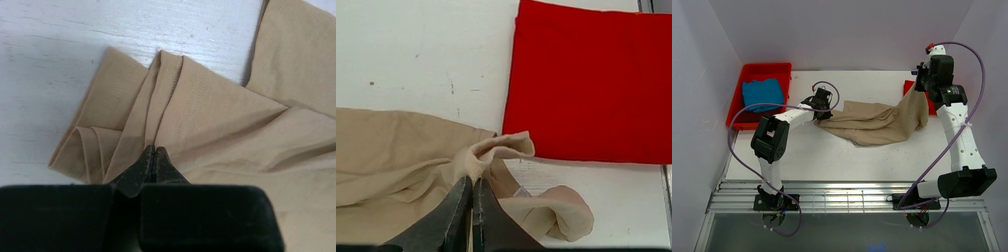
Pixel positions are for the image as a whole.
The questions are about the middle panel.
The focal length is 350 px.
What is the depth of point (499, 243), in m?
0.082
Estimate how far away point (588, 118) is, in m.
0.425
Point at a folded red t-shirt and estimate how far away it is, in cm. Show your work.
Position in the image: (608, 80)
Endpoints: (602, 161), (614, 11)
Size in the image = √((614 − 602)² + (161 − 11)²) = 150 px
Actual size ≈ 19.6 cm
Depth = focal length × actual size ÷ size in the image = 350 × 19.6 ÷ 150 = 45.7 cm
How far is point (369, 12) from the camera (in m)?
0.508
